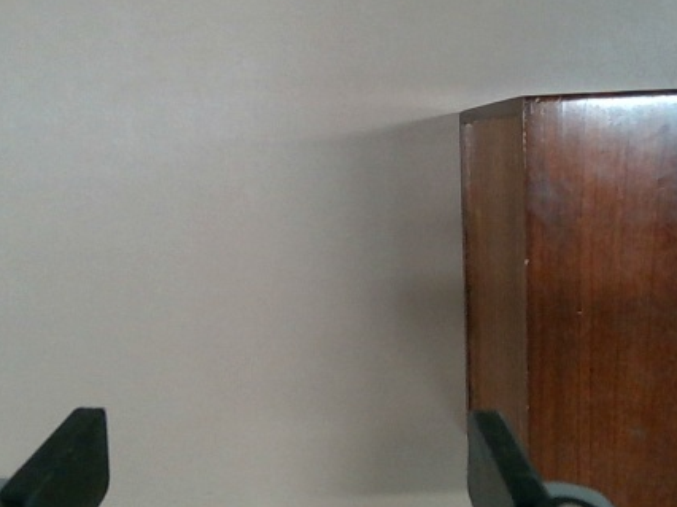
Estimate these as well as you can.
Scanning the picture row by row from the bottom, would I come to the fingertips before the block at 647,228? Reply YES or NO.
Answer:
YES
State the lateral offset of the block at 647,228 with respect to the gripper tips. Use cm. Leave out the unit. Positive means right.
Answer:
23
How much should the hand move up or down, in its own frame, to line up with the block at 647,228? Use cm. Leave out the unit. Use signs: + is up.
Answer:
3
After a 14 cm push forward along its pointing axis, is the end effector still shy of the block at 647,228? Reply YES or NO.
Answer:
YES
